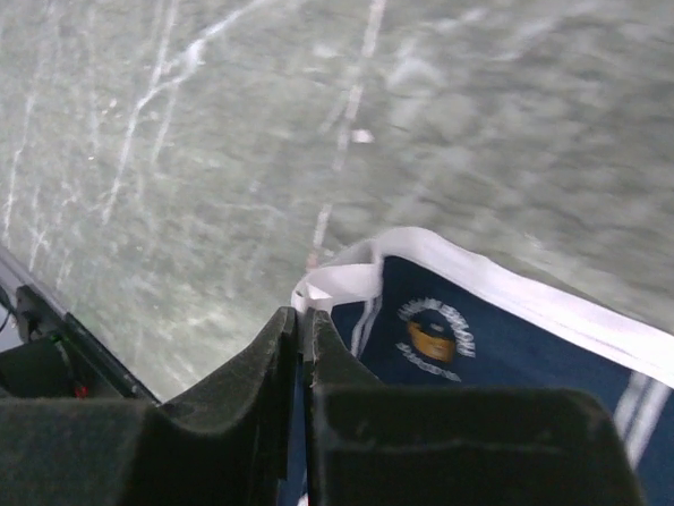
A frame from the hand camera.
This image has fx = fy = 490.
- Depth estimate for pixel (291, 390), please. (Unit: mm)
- Around 119 millimetres.
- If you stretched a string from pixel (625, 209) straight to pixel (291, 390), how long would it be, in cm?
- About 12.9 centimetres.
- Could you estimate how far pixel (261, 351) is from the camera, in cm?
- Maybe 10.6 centimetres.
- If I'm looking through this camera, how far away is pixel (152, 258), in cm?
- Maybe 34.7 centimetres.
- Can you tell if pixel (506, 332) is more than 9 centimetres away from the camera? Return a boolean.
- true
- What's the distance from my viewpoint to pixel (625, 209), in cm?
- Roughly 16.8 centimetres.
